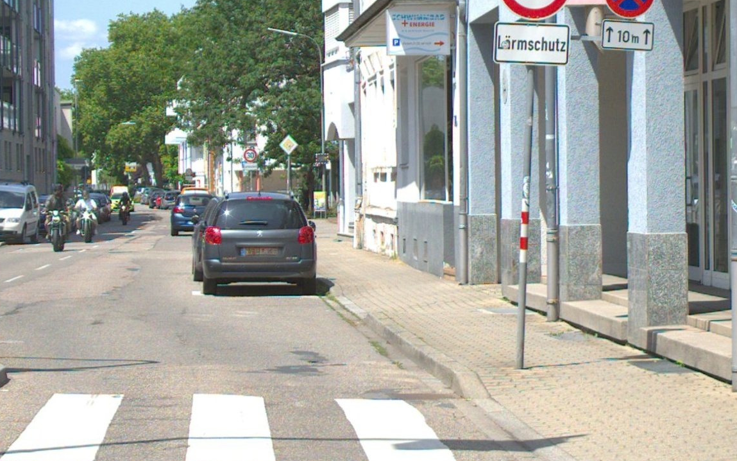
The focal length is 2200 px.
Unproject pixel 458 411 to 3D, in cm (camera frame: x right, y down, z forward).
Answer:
(63, 126, 1547)

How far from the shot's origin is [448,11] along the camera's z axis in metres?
31.4

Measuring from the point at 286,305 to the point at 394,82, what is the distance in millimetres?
18895

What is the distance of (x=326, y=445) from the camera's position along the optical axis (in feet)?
44.2

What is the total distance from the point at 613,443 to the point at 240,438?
2.29 m

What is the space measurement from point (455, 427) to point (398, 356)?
6.18 m

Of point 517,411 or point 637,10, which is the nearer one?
point 517,411

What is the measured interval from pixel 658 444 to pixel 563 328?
9.37 m

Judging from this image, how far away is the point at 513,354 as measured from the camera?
62.6ft

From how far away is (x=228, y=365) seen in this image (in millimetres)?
19346

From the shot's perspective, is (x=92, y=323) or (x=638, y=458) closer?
(x=638, y=458)

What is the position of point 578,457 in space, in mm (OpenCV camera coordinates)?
(1235, 1322, 12925)

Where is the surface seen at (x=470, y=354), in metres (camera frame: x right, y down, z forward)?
(0.89, 1.08, 19.29)

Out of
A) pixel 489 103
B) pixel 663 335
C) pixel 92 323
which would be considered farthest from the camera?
pixel 489 103

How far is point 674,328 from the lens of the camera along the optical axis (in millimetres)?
18821

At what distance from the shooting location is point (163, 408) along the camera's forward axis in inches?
600

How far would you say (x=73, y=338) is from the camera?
22270 millimetres

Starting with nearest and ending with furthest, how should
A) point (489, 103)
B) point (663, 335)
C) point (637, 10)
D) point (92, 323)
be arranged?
point (637, 10) < point (663, 335) < point (92, 323) < point (489, 103)

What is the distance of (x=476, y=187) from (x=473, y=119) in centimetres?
99

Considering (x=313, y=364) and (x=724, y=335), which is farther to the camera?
(x=313, y=364)

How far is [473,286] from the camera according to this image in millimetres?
30676

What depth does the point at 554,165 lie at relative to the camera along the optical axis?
26865mm

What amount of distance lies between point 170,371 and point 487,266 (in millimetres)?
13076
